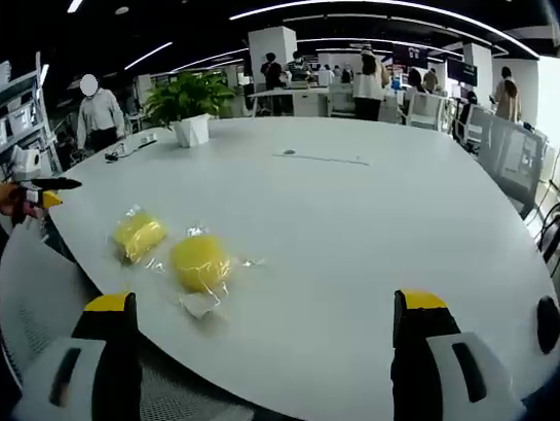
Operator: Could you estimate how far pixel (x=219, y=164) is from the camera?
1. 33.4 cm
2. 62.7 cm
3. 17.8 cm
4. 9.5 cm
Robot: 2
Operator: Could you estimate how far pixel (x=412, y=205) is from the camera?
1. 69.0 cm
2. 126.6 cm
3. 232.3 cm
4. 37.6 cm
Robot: 4
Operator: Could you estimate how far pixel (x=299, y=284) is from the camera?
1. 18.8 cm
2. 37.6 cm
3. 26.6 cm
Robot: 3
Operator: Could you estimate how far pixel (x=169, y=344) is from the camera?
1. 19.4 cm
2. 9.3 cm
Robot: 1
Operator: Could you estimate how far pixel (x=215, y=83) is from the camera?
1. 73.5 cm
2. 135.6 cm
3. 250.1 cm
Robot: 1
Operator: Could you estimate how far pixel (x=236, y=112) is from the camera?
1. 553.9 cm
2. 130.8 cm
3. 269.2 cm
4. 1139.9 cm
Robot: 1
